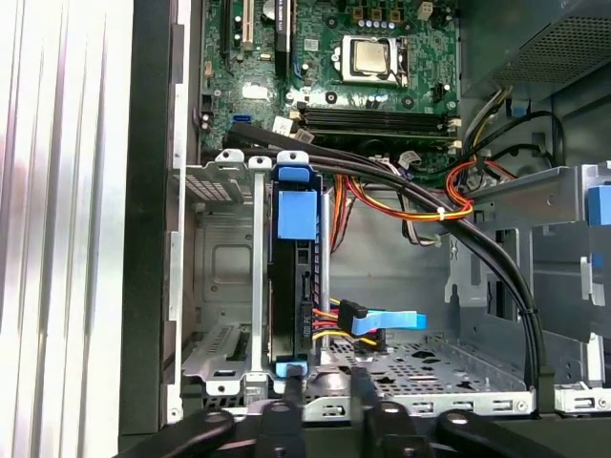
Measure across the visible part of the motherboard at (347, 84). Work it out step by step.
Actual size ≈ 24.3 cm
Opposite edges: (201, 84), (455, 84)
Size in pixels = 455 − 201 = 254 px
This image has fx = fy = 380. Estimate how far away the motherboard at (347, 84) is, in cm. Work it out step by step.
Depth = focal length × actual size ÷ size in pixels = 380 × 24.3 ÷ 254 = 36.4 cm
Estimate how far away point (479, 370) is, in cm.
25.9
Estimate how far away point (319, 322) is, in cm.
20.6
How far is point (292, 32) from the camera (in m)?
0.29
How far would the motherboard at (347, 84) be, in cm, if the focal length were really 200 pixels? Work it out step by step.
Depth = focal length × actual size ÷ size in pixels = 200 × 24.3 ÷ 254 = 19.1 cm
